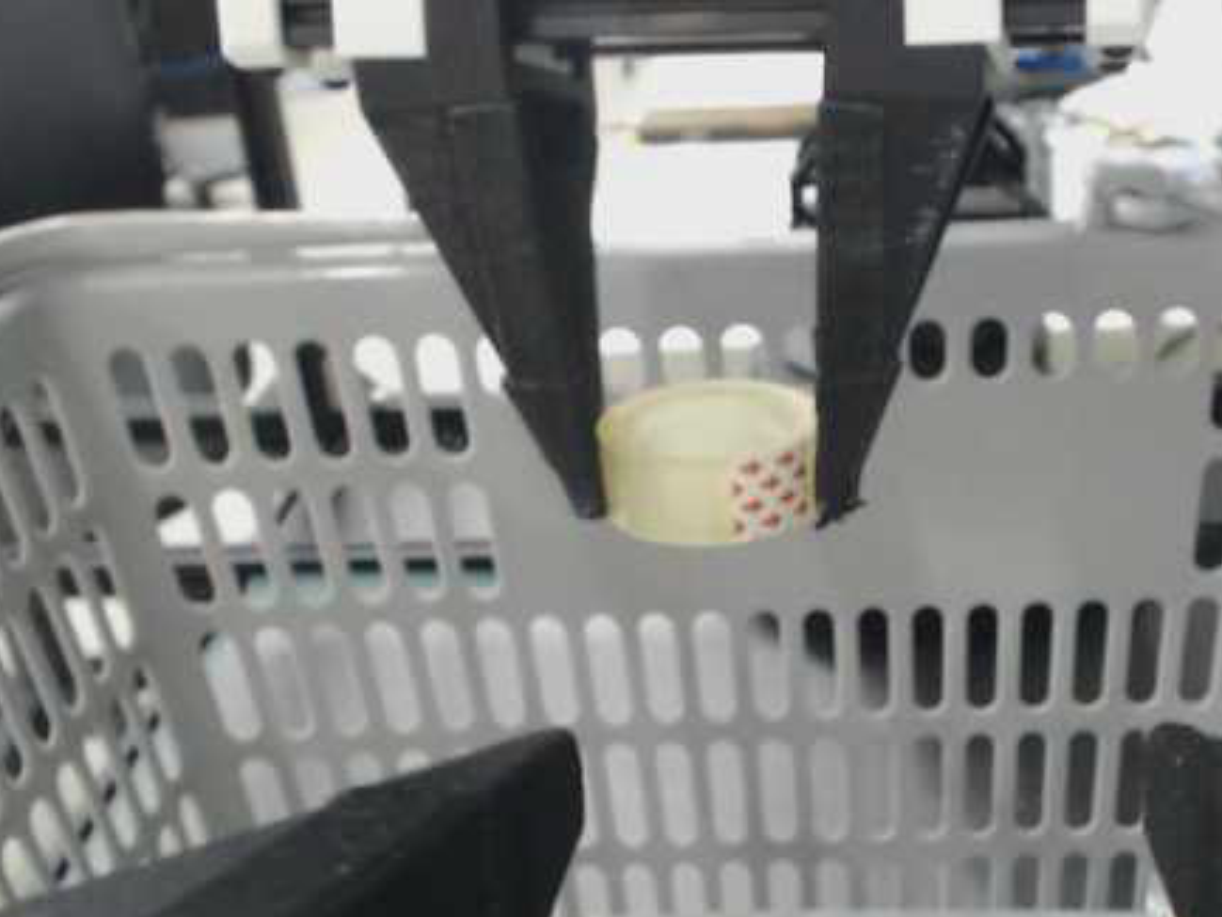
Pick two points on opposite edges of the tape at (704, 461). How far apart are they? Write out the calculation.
Real span ≈ 3.0 cm
Opposite edges: (602, 461), (811, 461)
Span in pixels = 811 - 602 = 209 px
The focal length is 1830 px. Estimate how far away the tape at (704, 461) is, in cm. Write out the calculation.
Distance from the camera = focal length × real span / span in pixels = 1830 × 3.0 / 209 = 26.3 cm
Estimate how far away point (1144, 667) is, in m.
0.387
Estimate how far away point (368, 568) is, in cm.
38.5
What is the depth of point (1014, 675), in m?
0.403
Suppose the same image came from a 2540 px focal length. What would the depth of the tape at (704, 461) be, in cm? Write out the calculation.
Distance from the camera = focal length × real span / span in pixels = 2540 × 3.0 / 209 = 36.5 cm
